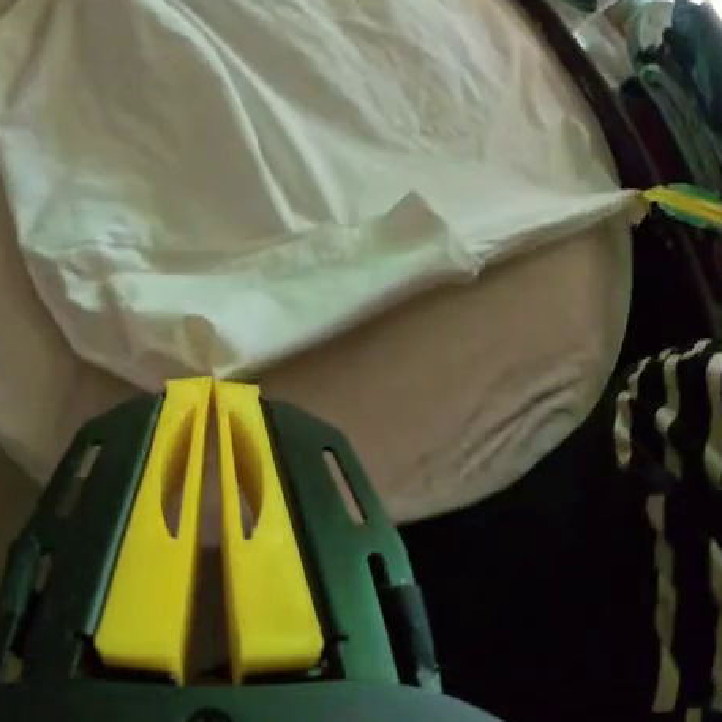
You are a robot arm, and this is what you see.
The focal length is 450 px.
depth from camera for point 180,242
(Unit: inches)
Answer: 9.6 inches.
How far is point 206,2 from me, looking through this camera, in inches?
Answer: 12.0 inches.
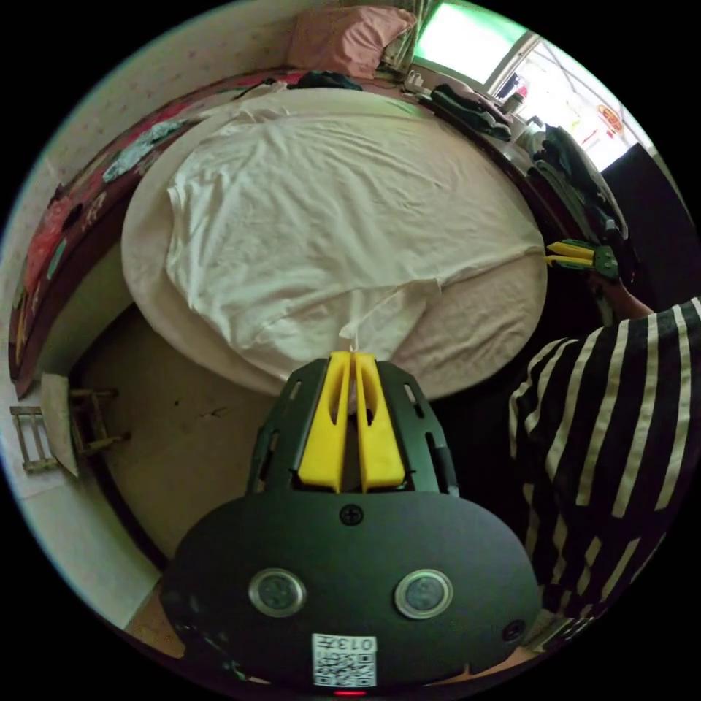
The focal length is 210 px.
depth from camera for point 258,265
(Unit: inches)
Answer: 9.4 inches.
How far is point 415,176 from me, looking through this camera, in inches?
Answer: 12.7 inches.
